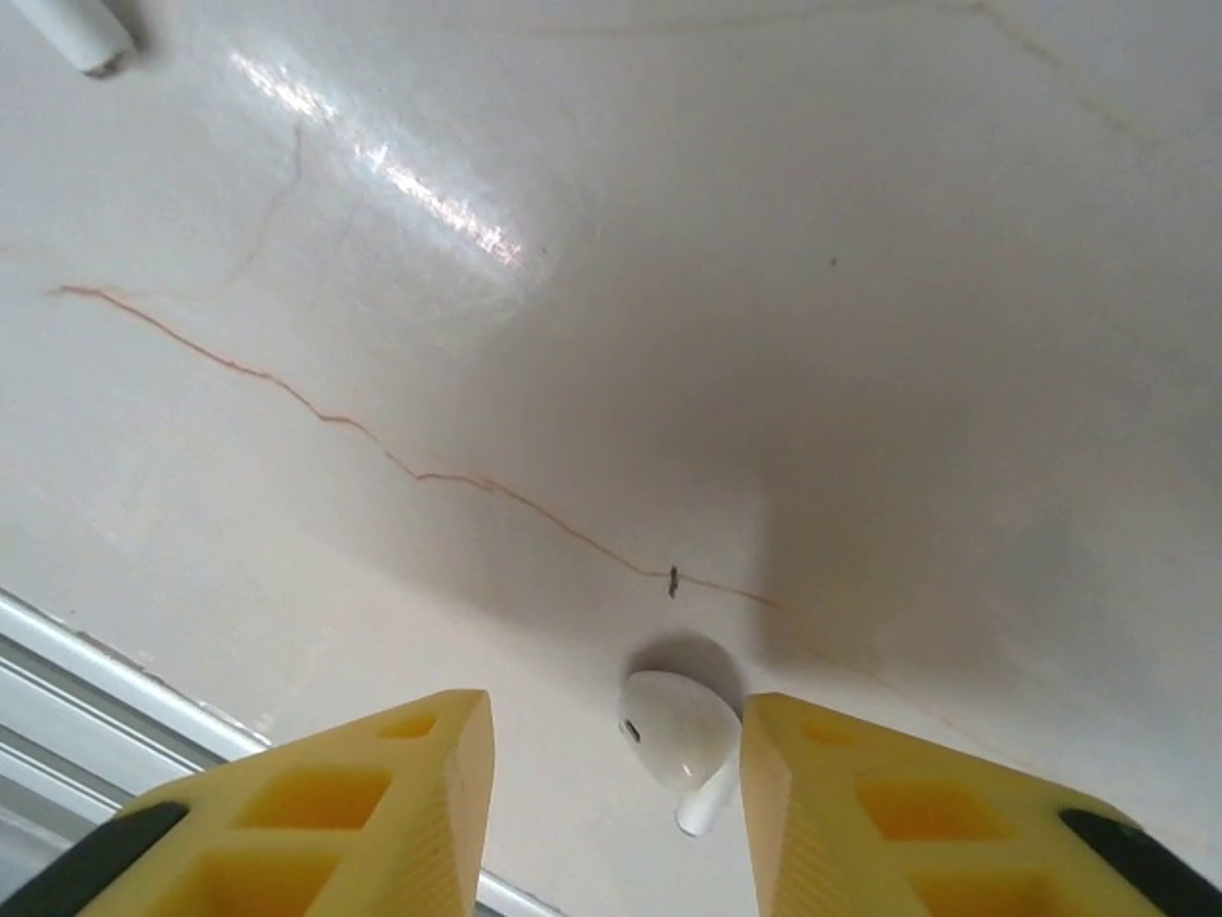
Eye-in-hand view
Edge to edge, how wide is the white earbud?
1.4 centimeters
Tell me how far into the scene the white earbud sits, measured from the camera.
9.9 centimeters
